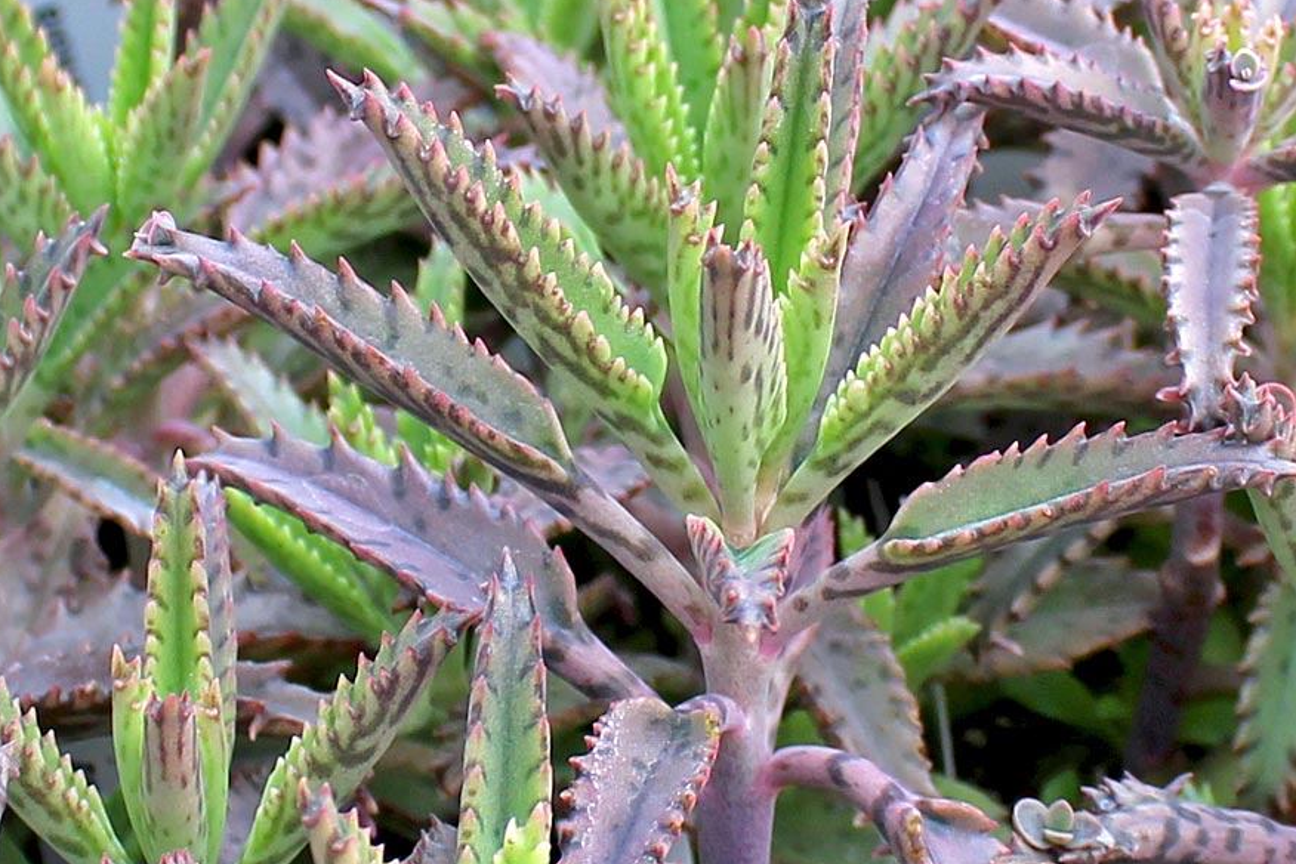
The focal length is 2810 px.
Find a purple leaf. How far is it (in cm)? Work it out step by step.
Position in the image: (1057, 494)
Endpoints: (826, 576), (1289, 435)
Size in the image = √((1289 − 826)² + (576 − 435)²) = 484 px
Physical size ≈ 7.4 cm
Depth = focal length × physical size ÷ size in the image = 2810 × 7.4 ÷ 484 = 43.0 cm
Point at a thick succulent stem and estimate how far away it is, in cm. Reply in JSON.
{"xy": [741, 849], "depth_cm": 45.2}
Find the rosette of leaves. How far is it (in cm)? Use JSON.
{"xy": [725, 451], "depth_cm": 43.2}
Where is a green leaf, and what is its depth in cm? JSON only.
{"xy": [505, 845], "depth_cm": 39.7}
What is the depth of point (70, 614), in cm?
53.4
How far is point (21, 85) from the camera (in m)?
0.542
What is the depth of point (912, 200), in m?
0.474
